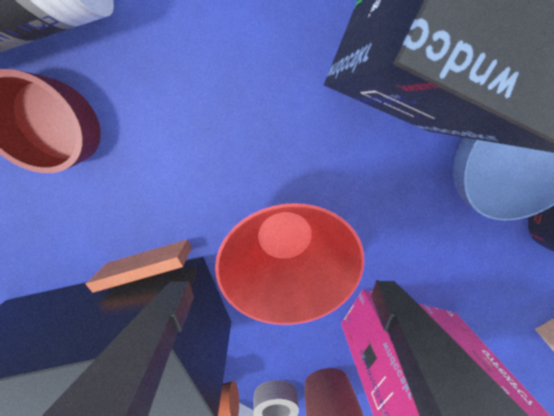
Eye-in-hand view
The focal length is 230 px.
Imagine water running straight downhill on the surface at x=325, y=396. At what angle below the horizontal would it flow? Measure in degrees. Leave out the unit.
86
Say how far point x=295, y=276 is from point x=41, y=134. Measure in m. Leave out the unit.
0.194
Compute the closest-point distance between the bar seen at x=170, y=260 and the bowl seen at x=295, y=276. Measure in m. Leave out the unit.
0.038
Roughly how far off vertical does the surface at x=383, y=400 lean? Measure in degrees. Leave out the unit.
0
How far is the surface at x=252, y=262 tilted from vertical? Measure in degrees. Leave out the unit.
29
